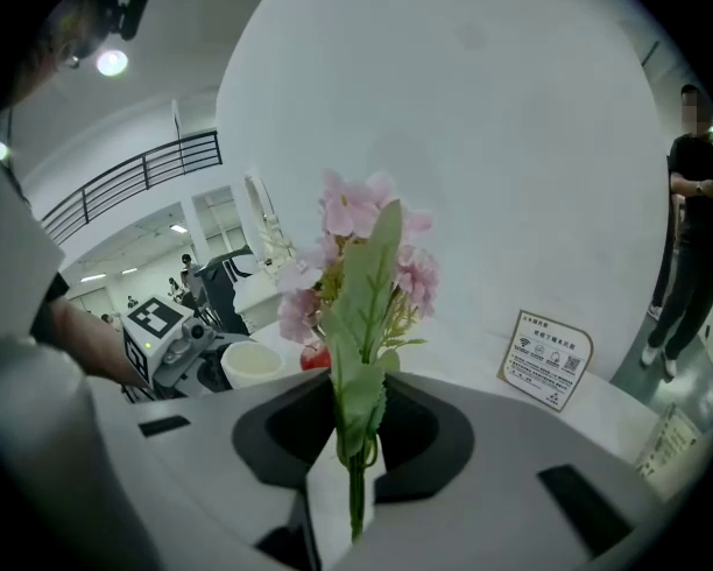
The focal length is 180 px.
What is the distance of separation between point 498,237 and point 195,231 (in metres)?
3.984

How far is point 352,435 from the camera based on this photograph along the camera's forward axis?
86 mm

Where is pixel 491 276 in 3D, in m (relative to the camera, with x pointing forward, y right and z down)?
(0.281, 0.251, -0.015)

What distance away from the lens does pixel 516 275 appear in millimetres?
242

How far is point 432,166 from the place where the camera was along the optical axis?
273mm

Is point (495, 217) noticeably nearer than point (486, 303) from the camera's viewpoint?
Yes

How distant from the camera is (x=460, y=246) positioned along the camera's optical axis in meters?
0.305

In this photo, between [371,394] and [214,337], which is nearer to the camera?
[371,394]

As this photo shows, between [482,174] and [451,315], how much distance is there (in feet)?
0.995

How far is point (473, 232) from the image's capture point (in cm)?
27.5

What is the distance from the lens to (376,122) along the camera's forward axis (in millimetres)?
303

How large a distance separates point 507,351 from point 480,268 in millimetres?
155

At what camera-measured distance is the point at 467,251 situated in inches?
11.75

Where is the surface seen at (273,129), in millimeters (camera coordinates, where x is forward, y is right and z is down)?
(638, -410, -765)

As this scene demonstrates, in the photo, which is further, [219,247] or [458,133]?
[219,247]

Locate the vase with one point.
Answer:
[253, 362]

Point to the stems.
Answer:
(357, 459)

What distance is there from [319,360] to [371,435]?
0.774 feet

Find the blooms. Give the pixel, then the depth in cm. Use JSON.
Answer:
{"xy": [362, 251], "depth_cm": 8.7}

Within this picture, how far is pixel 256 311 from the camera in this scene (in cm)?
96.8
